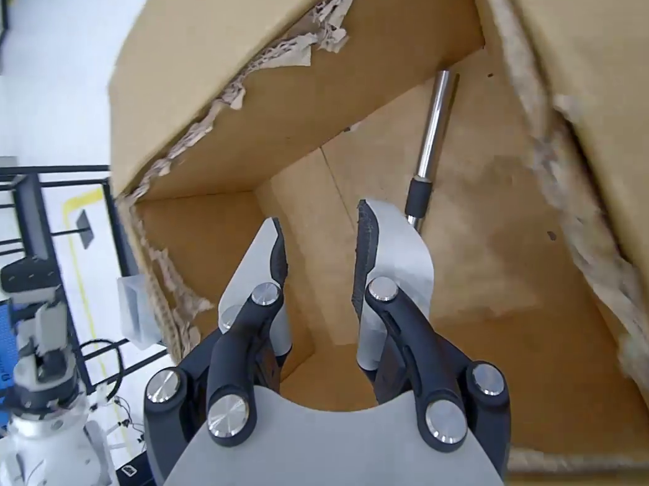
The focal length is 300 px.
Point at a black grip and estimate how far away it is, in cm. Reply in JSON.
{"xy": [418, 198], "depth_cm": 26.3}
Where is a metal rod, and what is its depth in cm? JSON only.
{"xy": [446, 82], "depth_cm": 23.7}
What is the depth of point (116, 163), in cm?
24.5
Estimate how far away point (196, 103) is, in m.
0.18
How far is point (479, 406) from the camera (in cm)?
6.5
